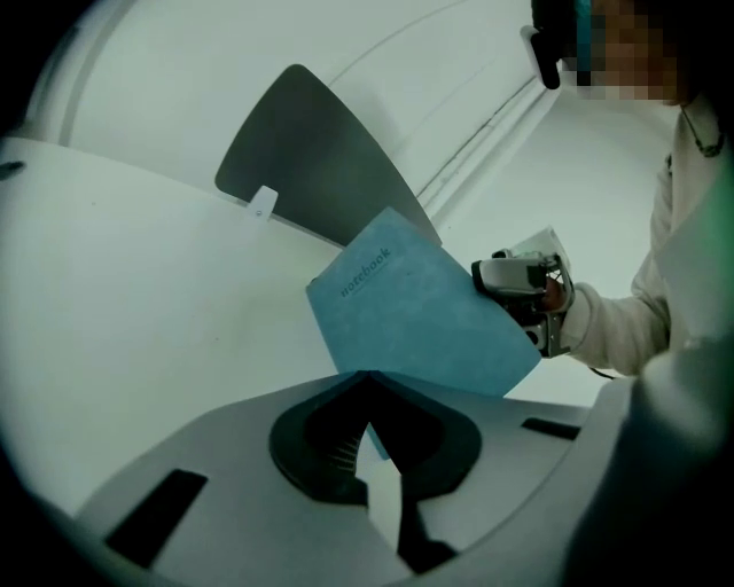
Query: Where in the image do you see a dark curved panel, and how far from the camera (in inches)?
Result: (309, 159), 10 in
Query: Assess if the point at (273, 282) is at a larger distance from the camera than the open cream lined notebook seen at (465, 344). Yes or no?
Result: Can't see any open cream lined notebook.
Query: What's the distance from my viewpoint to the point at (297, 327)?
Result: ~7 in.
